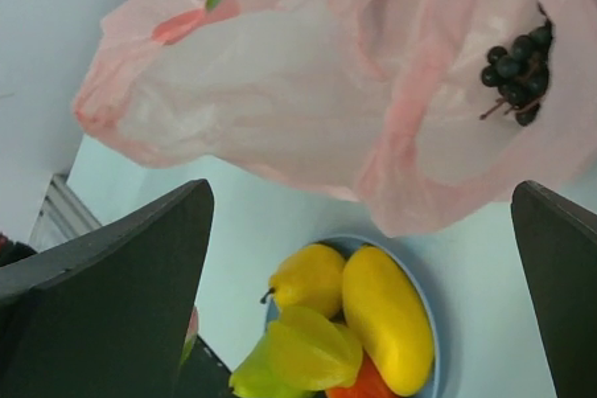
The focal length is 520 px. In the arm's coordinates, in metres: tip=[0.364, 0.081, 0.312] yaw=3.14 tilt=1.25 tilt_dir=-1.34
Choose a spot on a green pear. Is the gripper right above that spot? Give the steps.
Green pear: at (252, 381)
Going straight down, the gripper lands at: (453, 211)
Gap right in the image: about -0.268 m
Gap up in the image: about -0.105 m
Image right, in the arm's axes = (cos(yaw), sin(yaw)) = (cos(3.14), sin(3.14)) = (-1.000, 0.002)
Image up, in the arm's axes = (-sin(yaw), cos(yaw)) = (-0.002, -1.000)
Move = gap right * image right + gap up * image up = -0.268 * (-1.000, 0.002) + (-0.105) * (-0.002, -1.000) = (0.268, 0.104) m
Target = tip + move = (0.364, 0.081) + (0.268, 0.104) = (0.632, 0.185) m
Length of the move = sqrt(0.268^2 + 0.104^2) = 0.287 m
Lined up (within 0.02 m)? 0.287 >= 0.02, so no
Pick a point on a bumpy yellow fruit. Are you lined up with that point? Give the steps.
Bumpy yellow fruit: at (385, 312)
Going straight down, the gripper lands at: (453, 211)
Gap right in the image: about -0.152 m
Gap up in the image: about -0.047 m
Image right, in the arm's axes = (cos(yaw), sin(yaw)) = (cos(3.14), sin(3.14)) = (-1.000, 0.002)
Image up, in the arm's axes = (-sin(yaw), cos(yaw)) = (-0.002, -1.000)
Move = gap right * image right + gap up * image up = -0.152 * (-1.000, 0.002) + (-0.047) * (-0.002, -1.000) = (0.152, 0.047) m
Target = tip + move = (0.364, 0.081) + (0.152, 0.047) = (0.516, 0.128) m
Length of the move = sqrt(0.152^2 + 0.047^2) = 0.159 m
Lined up (within 0.02 m)? 0.159 >= 0.02, so no
